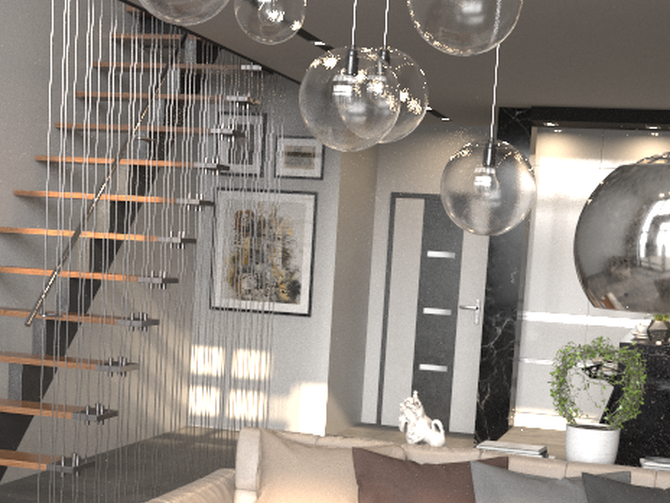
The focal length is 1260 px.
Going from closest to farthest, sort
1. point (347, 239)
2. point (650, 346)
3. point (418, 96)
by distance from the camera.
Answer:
point (418, 96) → point (650, 346) → point (347, 239)

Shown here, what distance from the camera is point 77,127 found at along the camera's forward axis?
316 inches

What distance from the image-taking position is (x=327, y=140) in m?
3.00

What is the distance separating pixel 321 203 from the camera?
10157 mm

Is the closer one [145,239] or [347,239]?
[145,239]

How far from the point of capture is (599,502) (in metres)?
4.34

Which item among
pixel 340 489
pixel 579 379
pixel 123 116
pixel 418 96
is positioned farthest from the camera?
pixel 579 379

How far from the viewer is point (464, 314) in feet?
36.2

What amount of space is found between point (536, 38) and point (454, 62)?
1049 millimetres

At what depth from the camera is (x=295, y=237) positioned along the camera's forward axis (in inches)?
401

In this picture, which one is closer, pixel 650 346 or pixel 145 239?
pixel 650 346

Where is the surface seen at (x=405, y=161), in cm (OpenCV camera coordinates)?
(61, -77, 1121)

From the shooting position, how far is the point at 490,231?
3191mm

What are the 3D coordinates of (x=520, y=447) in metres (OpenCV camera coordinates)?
(0.75, 0.79, 5.06)

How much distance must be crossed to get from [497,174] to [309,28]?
3.69 metres

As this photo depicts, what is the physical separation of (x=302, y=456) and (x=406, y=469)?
41 centimetres

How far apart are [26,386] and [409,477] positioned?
281 centimetres

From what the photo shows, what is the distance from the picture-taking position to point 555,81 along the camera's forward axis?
805cm

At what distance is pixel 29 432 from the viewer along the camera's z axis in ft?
25.9

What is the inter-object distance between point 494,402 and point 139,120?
4.06 m

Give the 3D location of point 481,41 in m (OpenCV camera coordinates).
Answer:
(0.30, -0.42, 2.62)

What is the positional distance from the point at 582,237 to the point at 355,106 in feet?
4.16

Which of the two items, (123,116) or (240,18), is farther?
(123,116)
